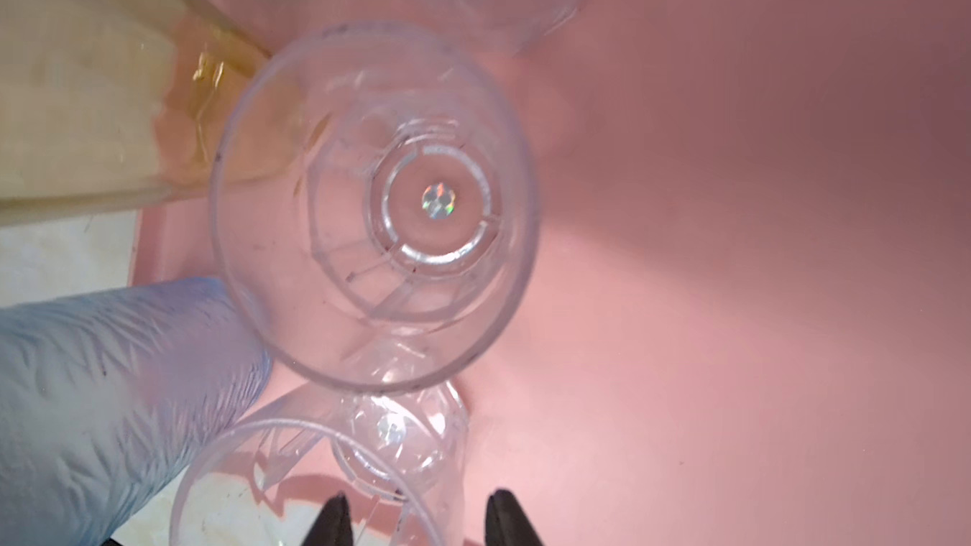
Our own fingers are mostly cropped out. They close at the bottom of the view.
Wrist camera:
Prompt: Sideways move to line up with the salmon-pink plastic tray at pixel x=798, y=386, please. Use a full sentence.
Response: The sideways correction needed to align the end effector with the salmon-pink plastic tray is 0.139 m right.

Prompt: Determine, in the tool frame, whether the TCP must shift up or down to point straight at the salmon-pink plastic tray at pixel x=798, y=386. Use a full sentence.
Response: For pointing at the salmon-pink plastic tray at pixel x=798, y=386, the required vertical shift in the end effector's frame is down.

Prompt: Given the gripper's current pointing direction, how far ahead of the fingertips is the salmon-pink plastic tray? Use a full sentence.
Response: Ignoring sideways offset, the salmon-pink plastic tray is ahead of the fingertips along the gripper's axis by 0.071 m.

